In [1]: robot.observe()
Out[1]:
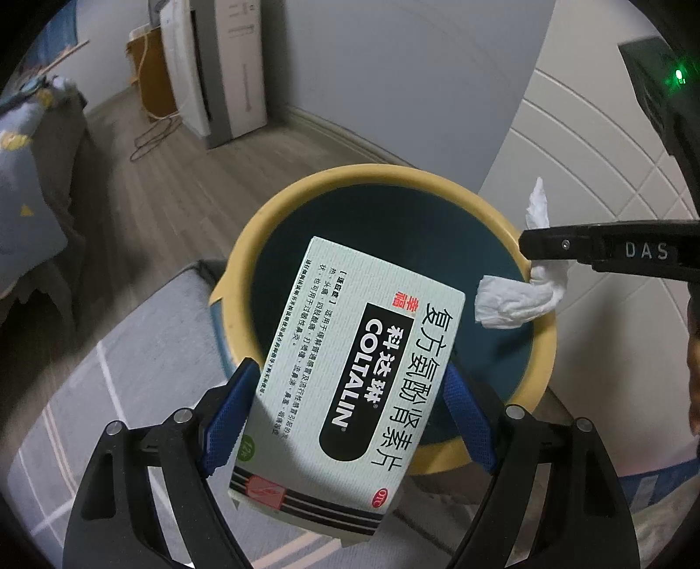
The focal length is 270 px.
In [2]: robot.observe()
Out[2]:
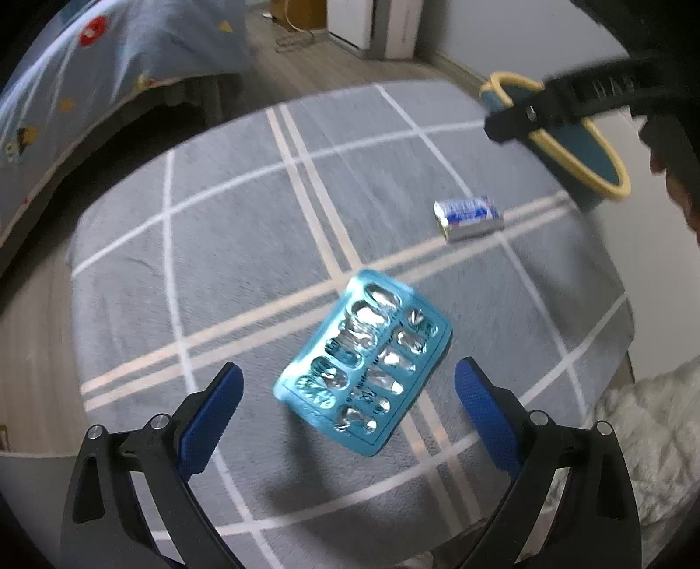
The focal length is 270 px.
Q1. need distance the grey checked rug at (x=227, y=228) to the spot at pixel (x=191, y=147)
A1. The actual distance between the grey checked rug at (x=227, y=228) and the spot at pixel (x=191, y=147) is close to 130 mm.

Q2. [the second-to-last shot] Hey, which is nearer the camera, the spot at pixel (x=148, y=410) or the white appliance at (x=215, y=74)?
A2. Of the spot at pixel (x=148, y=410) and the white appliance at (x=215, y=74), the shallower in depth is the spot at pixel (x=148, y=410).

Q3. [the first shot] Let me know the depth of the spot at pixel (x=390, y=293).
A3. The spot at pixel (x=390, y=293) sits 101 mm from the camera.

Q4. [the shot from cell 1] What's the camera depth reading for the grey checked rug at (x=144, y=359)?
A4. From the lens, the grey checked rug at (x=144, y=359) is about 173 mm away.

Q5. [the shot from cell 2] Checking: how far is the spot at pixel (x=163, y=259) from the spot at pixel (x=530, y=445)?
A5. distance from the spot at pixel (x=163, y=259) to the spot at pixel (x=530, y=445) is roughly 243 mm

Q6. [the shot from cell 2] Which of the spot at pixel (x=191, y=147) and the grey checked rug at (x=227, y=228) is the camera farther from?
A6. When the spot at pixel (x=191, y=147) and the grey checked rug at (x=227, y=228) are compared by camera distance, the farther is the spot at pixel (x=191, y=147).

